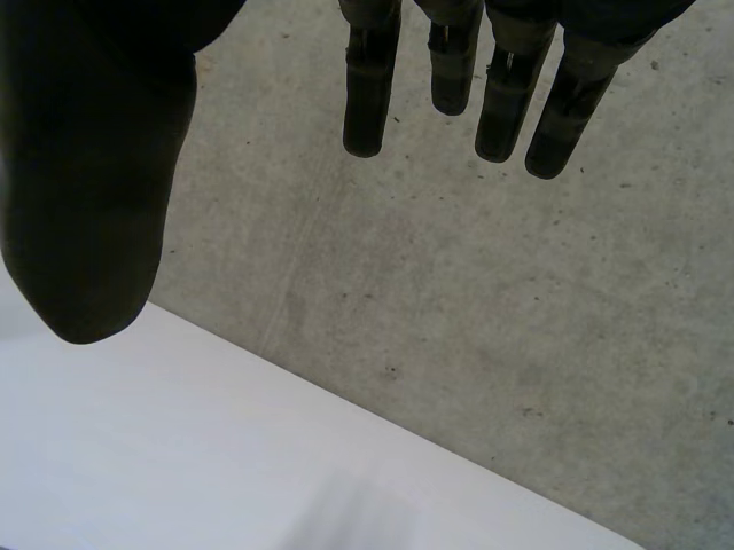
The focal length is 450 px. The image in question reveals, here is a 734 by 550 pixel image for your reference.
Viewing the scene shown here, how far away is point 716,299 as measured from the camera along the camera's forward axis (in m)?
0.57

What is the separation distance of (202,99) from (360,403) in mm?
552

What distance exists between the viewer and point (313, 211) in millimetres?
701

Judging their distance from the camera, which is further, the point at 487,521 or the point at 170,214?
the point at 170,214

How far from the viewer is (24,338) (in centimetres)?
56.5

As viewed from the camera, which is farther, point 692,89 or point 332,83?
point 332,83

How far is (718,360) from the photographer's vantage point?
580 millimetres

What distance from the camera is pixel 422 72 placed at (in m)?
0.64

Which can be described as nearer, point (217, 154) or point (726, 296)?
point (726, 296)

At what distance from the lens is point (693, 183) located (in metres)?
0.57

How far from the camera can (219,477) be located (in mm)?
463

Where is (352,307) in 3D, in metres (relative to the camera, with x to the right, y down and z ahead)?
(-0.016, 0.056, 0.700)

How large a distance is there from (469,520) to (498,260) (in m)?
0.34

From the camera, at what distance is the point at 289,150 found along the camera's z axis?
70.2 centimetres

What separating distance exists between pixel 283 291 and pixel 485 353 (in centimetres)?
32.5

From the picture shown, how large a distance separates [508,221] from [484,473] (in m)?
0.36

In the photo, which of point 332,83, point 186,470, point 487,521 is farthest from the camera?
point 332,83

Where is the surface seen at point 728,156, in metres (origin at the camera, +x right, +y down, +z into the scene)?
(0.455, -0.143, 0.557)

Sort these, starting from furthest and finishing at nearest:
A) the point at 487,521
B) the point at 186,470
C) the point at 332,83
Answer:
the point at 332,83 > the point at 487,521 > the point at 186,470

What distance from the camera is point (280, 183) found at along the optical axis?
2.332ft

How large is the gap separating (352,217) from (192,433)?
366 millimetres

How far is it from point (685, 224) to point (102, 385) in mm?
751

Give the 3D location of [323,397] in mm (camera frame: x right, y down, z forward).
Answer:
(-60, 193, 693)
